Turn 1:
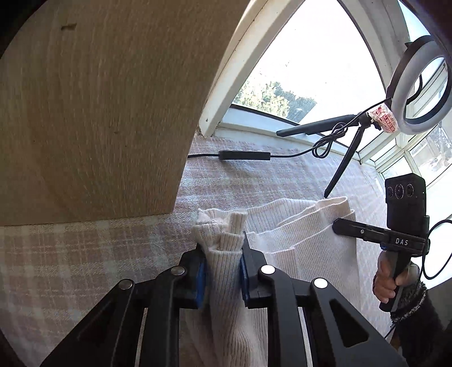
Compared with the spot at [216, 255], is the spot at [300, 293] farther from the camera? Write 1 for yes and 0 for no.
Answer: 0
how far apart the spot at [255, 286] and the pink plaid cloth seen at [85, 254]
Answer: 5.1 inches
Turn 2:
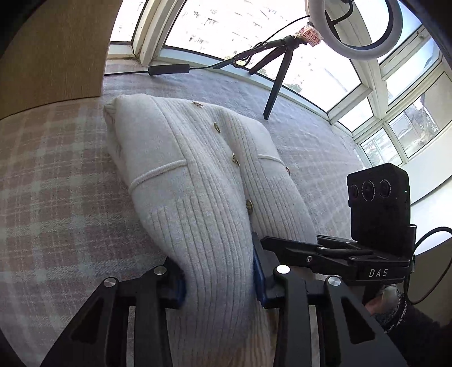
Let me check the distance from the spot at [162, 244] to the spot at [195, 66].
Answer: 16.6 inches
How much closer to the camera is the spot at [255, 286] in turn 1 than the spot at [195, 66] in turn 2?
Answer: 10.6 inches
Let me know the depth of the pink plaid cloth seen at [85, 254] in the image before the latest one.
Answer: 3.9 inches
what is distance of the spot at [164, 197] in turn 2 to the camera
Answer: 3.3 inches
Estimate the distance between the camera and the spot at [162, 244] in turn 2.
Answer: 3.1 inches
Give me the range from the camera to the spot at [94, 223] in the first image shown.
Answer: 4.5 inches
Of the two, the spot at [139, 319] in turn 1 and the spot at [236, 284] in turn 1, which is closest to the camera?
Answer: the spot at [139, 319] in turn 1
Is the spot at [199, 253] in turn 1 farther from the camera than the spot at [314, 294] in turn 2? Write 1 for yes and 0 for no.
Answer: 1
